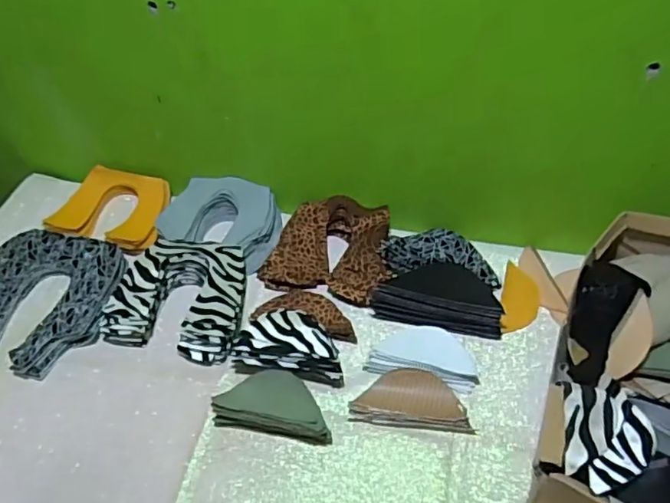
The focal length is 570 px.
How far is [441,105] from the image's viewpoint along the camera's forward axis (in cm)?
67.8

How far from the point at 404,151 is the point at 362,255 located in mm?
140

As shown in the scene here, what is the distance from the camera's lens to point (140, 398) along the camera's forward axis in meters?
0.631

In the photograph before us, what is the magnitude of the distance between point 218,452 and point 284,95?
405 millimetres

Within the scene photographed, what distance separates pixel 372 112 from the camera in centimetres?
69.0

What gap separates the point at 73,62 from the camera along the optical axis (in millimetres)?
694

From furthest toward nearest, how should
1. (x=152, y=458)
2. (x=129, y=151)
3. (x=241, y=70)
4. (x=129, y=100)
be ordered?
(x=129, y=151) → (x=129, y=100) → (x=241, y=70) → (x=152, y=458)

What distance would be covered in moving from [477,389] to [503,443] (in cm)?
6.1

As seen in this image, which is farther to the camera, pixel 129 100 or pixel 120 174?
pixel 120 174

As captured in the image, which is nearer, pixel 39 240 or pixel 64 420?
pixel 64 420

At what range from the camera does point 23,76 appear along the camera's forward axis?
0.734m

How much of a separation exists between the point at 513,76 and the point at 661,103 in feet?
0.495

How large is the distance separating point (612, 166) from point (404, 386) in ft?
1.101

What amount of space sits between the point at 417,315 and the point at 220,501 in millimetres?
289

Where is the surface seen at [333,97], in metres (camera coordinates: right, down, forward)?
(-0.001, -0.183, 0.680)

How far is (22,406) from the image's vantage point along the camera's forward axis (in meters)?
0.642

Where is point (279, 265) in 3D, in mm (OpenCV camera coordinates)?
(-70, 18, 720)

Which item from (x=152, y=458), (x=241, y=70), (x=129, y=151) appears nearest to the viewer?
(x=152, y=458)

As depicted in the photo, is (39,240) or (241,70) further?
(39,240)

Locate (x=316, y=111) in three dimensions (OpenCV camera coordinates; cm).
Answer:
(-2.3, -16.9, 69.1)

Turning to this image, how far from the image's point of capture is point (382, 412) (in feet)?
1.966

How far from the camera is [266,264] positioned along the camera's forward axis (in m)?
0.730

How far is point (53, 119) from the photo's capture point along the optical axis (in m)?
0.793
